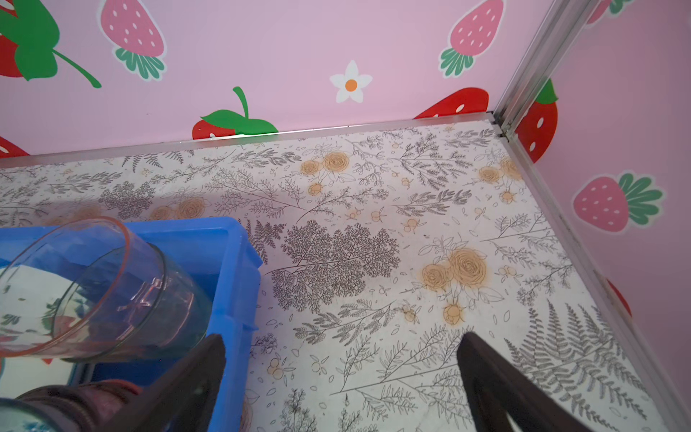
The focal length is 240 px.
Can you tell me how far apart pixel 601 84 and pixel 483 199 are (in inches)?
7.21

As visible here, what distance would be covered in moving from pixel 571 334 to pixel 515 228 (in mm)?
113

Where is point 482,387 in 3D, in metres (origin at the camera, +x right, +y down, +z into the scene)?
(0.047, 0.055, 0.080)

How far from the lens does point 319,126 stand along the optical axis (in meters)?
0.434

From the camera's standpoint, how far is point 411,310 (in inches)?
10.25

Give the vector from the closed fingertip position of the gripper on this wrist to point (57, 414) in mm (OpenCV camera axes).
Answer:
(-148, 50, 33)

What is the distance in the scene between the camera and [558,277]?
272mm

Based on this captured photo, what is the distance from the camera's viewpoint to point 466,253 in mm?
289

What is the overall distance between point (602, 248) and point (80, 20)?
0.693 m

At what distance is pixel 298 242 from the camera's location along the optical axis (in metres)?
0.306

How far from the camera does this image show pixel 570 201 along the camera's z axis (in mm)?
344

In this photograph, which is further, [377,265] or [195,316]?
[377,265]

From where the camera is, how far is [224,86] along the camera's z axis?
36.5 cm

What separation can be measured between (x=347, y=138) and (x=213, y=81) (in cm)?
21.3

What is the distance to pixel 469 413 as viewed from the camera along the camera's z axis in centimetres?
21.6

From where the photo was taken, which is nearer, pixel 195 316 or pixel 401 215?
pixel 195 316

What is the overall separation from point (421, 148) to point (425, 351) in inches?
10.31

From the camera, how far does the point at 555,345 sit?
23.9 centimetres

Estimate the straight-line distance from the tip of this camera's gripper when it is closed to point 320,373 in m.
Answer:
0.172

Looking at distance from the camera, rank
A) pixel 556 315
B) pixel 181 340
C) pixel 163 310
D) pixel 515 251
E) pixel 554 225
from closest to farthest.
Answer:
pixel 163 310 < pixel 181 340 < pixel 556 315 < pixel 515 251 < pixel 554 225

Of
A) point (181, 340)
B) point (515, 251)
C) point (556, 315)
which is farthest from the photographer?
point (515, 251)

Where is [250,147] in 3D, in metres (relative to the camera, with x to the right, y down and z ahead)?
(-0.148, -0.096, 0.394)

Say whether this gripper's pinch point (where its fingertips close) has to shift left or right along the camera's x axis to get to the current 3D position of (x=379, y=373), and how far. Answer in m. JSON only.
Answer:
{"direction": "right", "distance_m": 0.037}

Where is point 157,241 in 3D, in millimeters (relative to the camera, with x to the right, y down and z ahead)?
(-168, 27, 221)

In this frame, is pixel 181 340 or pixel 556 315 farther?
pixel 556 315

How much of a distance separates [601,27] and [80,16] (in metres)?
0.621

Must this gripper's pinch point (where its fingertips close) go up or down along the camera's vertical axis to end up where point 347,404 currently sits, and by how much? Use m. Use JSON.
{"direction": "down", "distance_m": 0.116}
